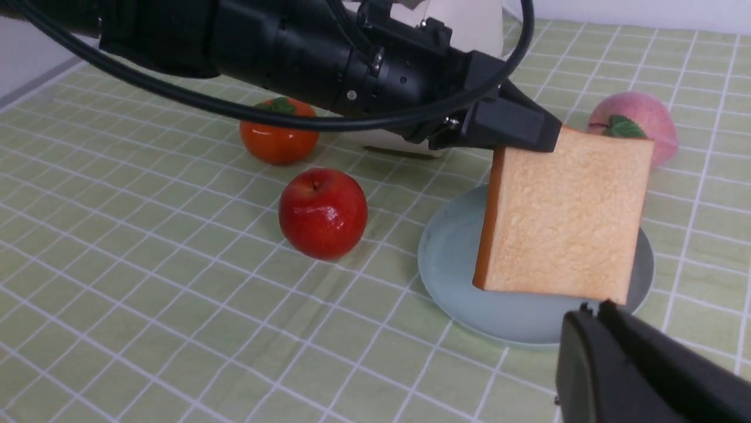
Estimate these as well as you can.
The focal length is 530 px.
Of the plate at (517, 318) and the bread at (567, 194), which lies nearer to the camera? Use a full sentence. Comparing the plate at (517, 318) and the bread at (567, 194), the smaller distance from the camera belongs to the bread.
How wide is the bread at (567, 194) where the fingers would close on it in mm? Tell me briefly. The estimated width of the bread at (567, 194) is 99 millimetres.
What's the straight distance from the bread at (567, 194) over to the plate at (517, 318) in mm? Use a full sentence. From the bread at (567, 194) to the plate at (517, 318) it is 119 millimetres.
